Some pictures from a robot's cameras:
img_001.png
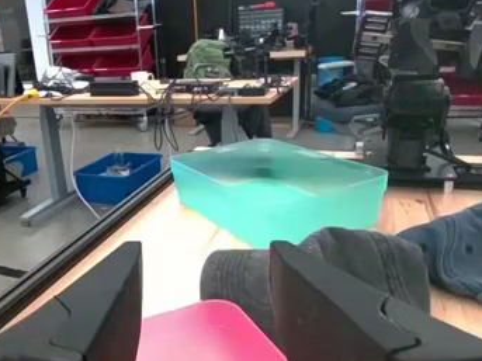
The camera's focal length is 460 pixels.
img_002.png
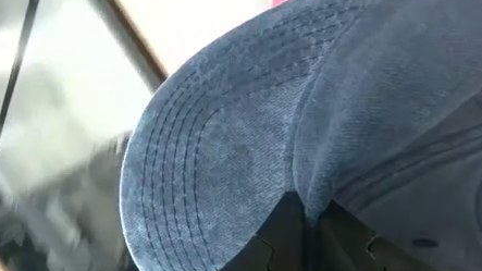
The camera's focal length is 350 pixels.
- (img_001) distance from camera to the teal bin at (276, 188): 73.4 centimetres
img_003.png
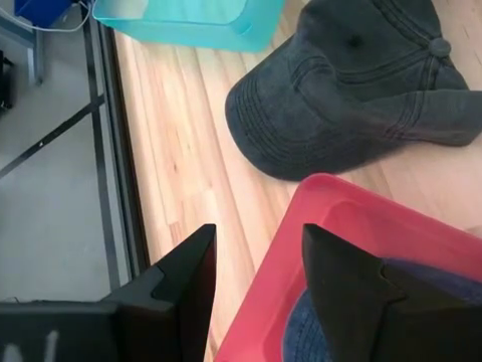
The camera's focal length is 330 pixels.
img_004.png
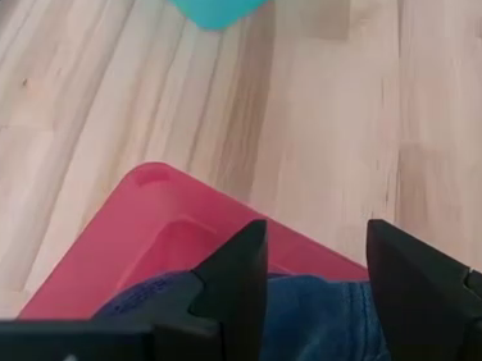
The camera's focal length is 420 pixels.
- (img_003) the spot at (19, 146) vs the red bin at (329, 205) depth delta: 210.3 centimetres
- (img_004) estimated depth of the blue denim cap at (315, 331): 15.7 centimetres
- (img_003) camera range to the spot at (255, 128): 30.3 centimetres
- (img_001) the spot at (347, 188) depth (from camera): 55.0 centimetres
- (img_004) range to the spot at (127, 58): 38.0 centimetres
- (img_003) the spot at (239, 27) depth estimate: 31.7 centimetres
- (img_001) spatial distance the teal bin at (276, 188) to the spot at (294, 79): 186.5 centimetres
